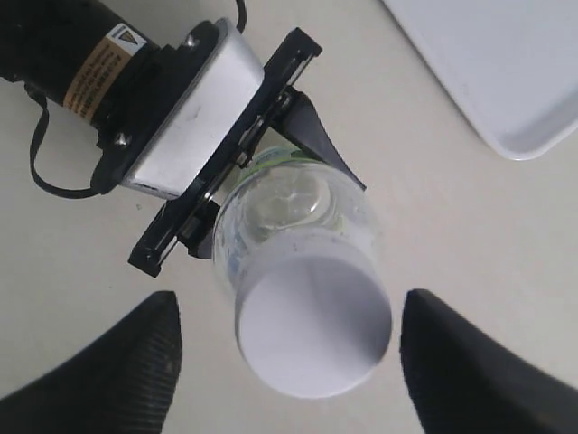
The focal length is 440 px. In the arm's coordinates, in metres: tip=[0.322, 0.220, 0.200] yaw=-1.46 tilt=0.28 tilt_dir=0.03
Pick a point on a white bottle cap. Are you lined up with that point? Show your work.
White bottle cap: at (313, 312)
Where the gripper would land: (293, 323)
Offset right in the image ≈ 0.005 m
Offset up in the image ≈ 0.007 m
Image right, in the arm's axes = (cos(yaw), sin(yaw)) = (cos(-1.46), sin(-1.46)) = (0.111, -0.994)
Image up, in the arm's axes = (-sin(yaw), cos(yaw)) = (0.994, 0.111)
Move = offset right × image right + offset up × image up = 0.005 × (0.111, -0.994) + 0.007 × (0.994, 0.111) = (0.008, -0.004) m
Target = tip + move = (0.322, 0.220) + (0.008, -0.004) = (0.330, 0.216) m
Distance to move = √(0.008² + (-0.004)²) = 0.009 m
Lined up (within 0.02 m)? 0.009 < 0.02, so yes
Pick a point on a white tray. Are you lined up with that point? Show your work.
White tray: at (502, 56)
Where the gripper would land: (293, 323)
Offset right in the image ≈ 0.176 m
Offset up in the image ≈ 0.131 m
Image right, in the arm's axes = (cos(yaw), sin(yaw)) = (cos(-1.46), sin(-1.46)) = (0.111, -0.994)
Image up, in the arm's axes = (-sin(yaw), cos(yaw)) = (0.994, 0.111)
Move = offset right × image right + offset up × image up = 0.176 × (0.111, -0.994) + 0.131 × (0.994, 0.111) = (0.150, -0.160) m
Target = tip + move = (0.322, 0.220) + (0.150, -0.160) = (0.472, 0.060) m
Distance to move = √(0.150² + (-0.160)²) = 0.219 m
Lined up (within 0.02 m)? 0.219 ≥ 0.02, so no
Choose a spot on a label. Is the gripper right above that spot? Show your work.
Label: at (113, 53)
Where the gripper would land: (293, 323)
Offset right in the image ≈ -0.088 m
Offset up in the image ≈ 0.096 m
Image right, in the arm's axes = (cos(yaw), sin(yaw)) = (cos(-1.46), sin(-1.46)) = (0.111, -0.994)
Image up, in the arm's axes = (-sin(yaw), cos(yaw)) = (0.994, 0.111)
Move = offset right × image right + offset up × image up = -0.088 × (0.111, -0.994) + 0.096 × (0.994, 0.111) = (0.086, 0.098) m
Target = tip + move = (0.322, 0.220) + (0.086, 0.098) = (0.408, 0.318) m
Distance to move = √(0.086² + 0.098²) = 0.130 m
Lined up (within 0.02 m)? 0.130 ≥ 0.02, so no
